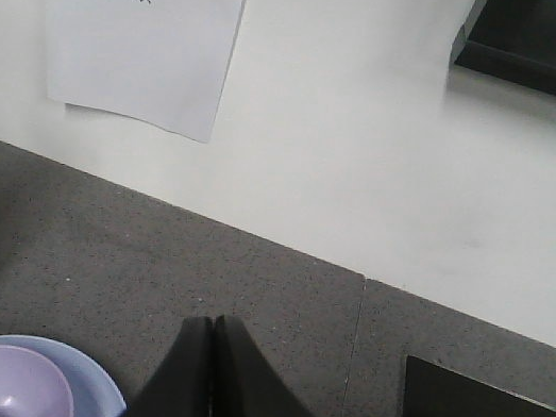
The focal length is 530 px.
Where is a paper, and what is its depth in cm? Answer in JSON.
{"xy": [138, 51], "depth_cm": 58.7}
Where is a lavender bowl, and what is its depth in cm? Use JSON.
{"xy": [9, 383], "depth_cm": 47.0}
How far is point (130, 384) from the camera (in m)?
0.509
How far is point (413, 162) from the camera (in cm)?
56.6
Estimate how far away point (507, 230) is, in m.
0.576
